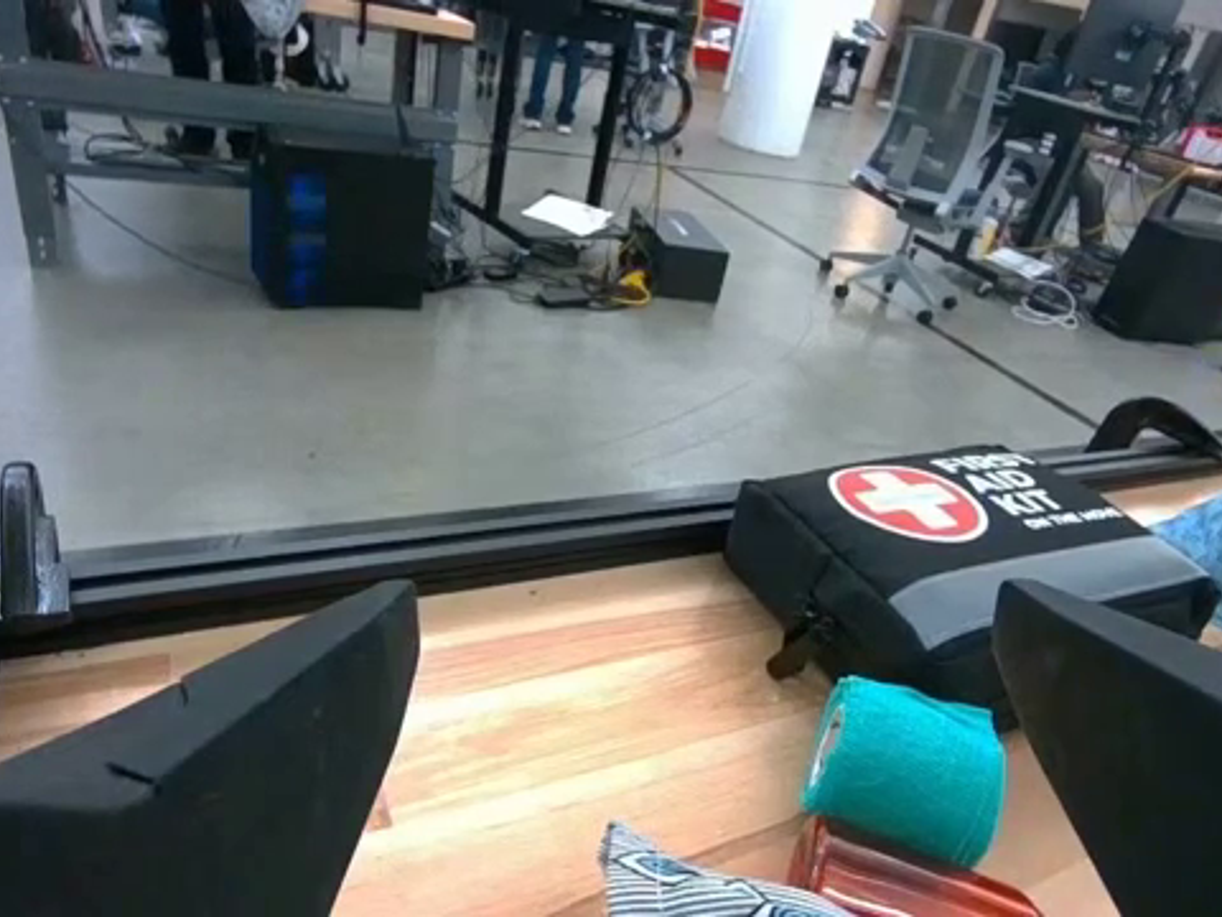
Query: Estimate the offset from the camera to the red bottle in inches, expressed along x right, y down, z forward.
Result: 2.7, 4.6, 9.2
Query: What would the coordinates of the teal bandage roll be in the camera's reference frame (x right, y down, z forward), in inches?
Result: 3.2, 3.7, 9.8
